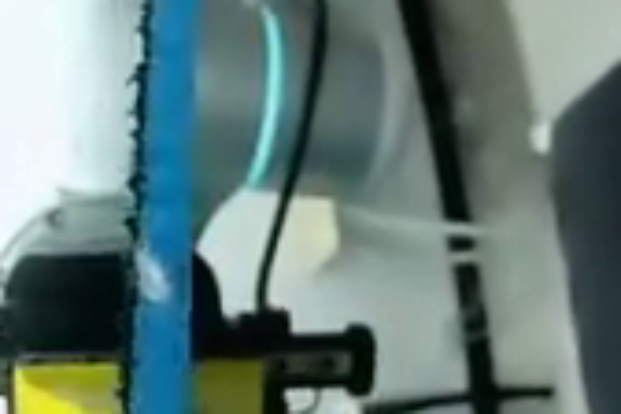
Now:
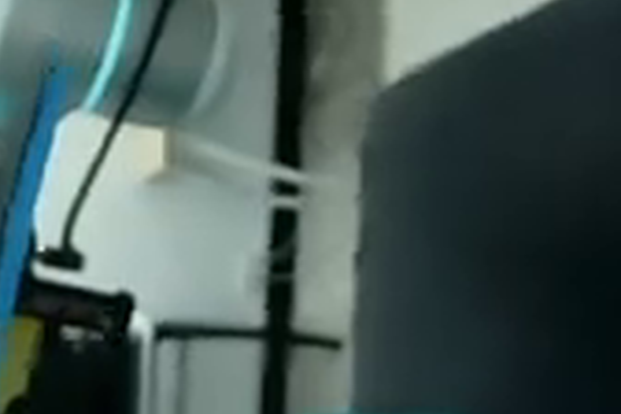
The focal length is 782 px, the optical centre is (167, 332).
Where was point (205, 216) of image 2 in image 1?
[386, 288]
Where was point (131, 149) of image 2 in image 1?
[302, 230]
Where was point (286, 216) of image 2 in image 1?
[469, 271]
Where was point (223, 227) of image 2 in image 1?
[408, 296]
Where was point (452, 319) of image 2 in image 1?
out of view
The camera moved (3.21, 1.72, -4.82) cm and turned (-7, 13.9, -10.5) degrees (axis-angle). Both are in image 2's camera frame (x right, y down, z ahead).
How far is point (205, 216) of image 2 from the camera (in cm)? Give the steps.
Match in image 1: (386, 288)
Lens distortion: too large to triangulate
Depth ≈ 323.0 cm
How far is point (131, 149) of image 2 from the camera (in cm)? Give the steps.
Match in image 1: (302, 230)
Lens distortion: small
Corrected for the turn = (302, 230) rotated by (7, -13.9, 10.5) degrees = (138, 143)
Disparity in x = 138 − 131 = 7 px, too small to triangulate
Depth ≈ 313.9 cm
